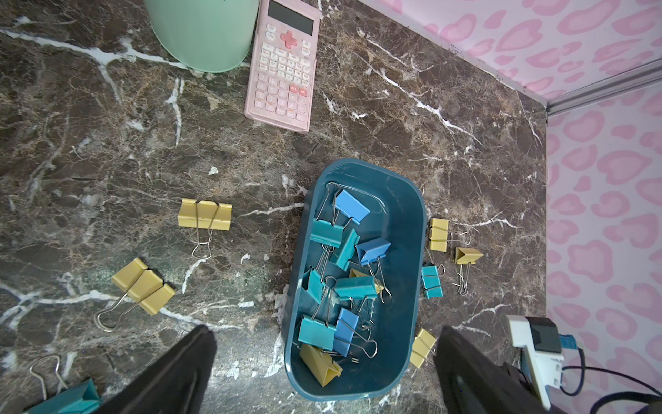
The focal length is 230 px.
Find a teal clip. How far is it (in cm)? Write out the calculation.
Pixel: (341, 256)
Edge pixels: (337, 266), (353, 229)
Apparent span = √((353 - 337)² + (266 - 229)²) = 40 px
Real span ≈ 5.1 cm
Distance from the camera = focal length · real span / apparent span = 230 · 5.1 / 40 = 29.3 cm
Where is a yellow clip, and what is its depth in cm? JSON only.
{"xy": [325, 368], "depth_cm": 25.2}
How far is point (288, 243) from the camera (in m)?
0.297
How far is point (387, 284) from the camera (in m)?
0.333
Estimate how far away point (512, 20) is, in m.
0.416
